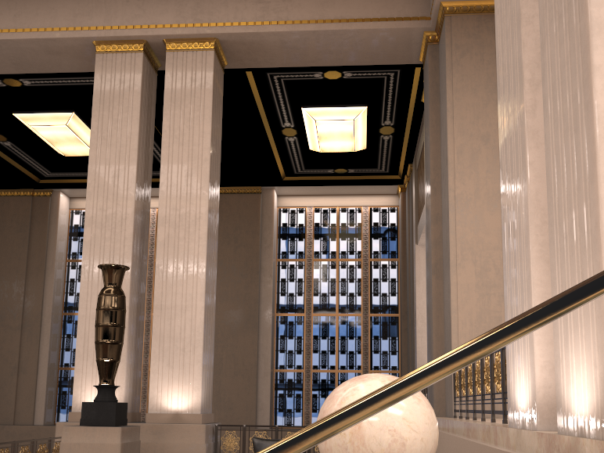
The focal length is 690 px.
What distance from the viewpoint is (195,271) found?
929 cm

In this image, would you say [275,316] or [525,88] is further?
[275,316]

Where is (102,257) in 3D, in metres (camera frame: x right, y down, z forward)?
(-2.73, 0.43, 9.45)

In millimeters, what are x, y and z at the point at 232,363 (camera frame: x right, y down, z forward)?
(-1588, 3134, 15586)

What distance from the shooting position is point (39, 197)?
1707 cm

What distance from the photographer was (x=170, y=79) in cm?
1004

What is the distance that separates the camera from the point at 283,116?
513 inches

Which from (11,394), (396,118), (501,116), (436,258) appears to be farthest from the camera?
(11,394)

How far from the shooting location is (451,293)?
8.23 m

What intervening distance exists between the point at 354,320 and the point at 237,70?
737cm

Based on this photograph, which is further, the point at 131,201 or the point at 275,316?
the point at 275,316

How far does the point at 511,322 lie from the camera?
182 centimetres

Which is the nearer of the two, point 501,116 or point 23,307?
point 501,116

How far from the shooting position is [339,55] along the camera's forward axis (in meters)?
10.5

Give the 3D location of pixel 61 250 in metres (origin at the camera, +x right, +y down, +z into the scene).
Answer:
(-5.92, 0.61, 17.02)

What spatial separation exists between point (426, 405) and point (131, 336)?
285 inches

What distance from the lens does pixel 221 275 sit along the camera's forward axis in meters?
16.1

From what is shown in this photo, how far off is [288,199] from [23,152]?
6068 mm

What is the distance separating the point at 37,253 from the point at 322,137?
25.9ft

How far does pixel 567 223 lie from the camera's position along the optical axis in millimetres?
2951

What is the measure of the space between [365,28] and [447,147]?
2.26m

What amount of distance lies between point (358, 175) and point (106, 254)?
7960mm

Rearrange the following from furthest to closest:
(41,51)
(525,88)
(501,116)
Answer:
1. (41,51)
2. (501,116)
3. (525,88)
